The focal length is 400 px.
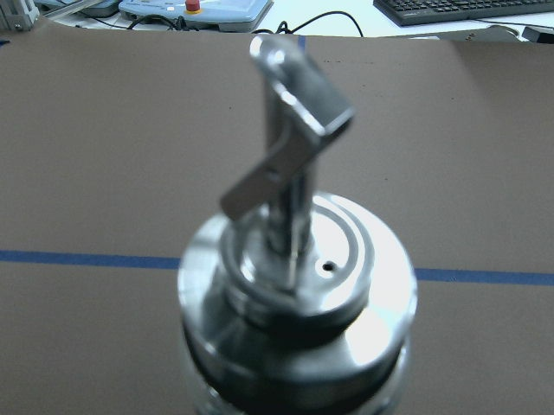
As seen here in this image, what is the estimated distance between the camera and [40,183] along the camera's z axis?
34.4 cm

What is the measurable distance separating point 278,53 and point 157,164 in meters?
0.291

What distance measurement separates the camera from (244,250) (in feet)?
0.464

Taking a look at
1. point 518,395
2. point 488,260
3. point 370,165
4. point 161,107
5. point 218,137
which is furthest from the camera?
point 161,107

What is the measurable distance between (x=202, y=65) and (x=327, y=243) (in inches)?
16.54

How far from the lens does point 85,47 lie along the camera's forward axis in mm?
530

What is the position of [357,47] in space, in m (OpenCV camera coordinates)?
(0.109, -0.215, 0.544)

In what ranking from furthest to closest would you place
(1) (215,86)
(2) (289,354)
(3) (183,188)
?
(1) (215,86)
(3) (183,188)
(2) (289,354)

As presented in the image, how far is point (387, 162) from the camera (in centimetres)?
37.4

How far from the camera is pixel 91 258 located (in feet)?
0.951

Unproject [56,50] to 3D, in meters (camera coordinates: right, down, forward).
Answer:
(-0.291, -0.205, 0.524)

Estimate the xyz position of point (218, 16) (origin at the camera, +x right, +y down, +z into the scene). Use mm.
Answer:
(-119, -378, 799)

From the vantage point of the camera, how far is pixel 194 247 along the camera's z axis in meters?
0.156

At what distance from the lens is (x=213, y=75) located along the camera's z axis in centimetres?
48.4

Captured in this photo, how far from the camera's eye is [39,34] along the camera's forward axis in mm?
556

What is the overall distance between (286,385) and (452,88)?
442mm

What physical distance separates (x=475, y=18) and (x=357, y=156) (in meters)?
0.728

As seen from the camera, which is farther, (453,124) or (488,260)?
(453,124)

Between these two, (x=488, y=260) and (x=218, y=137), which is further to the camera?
(x=218, y=137)

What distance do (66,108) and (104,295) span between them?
253mm

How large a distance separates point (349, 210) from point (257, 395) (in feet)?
0.241

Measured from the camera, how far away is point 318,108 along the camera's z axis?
9.0 centimetres

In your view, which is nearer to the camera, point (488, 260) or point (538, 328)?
point (538, 328)
